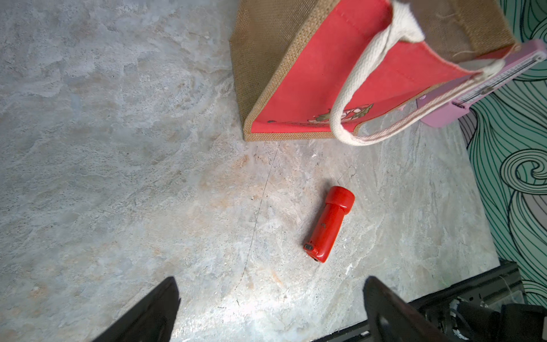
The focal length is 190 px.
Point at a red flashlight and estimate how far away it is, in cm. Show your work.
Position in the image: (340, 198)
Opposite edges: (312, 258), (345, 188)
Size in pixels = sqrt((345 - 312)^2 + (258 - 188)^2) = 77 px
Real size ≈ 11.8 cm
Depth = focal length * real size / size in pixels = 190 * 11.8 / 77 = 29.1 cm
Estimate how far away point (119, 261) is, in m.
0.239
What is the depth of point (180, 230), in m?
0.268
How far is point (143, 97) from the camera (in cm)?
28.5
